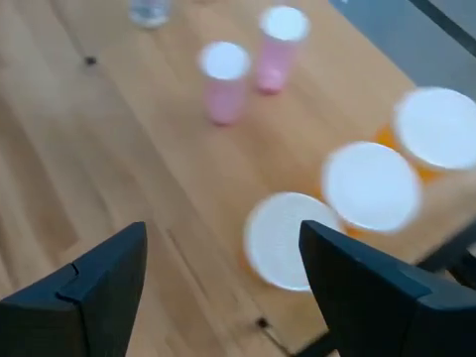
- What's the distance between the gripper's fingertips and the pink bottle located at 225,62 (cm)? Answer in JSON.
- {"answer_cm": 11.6}
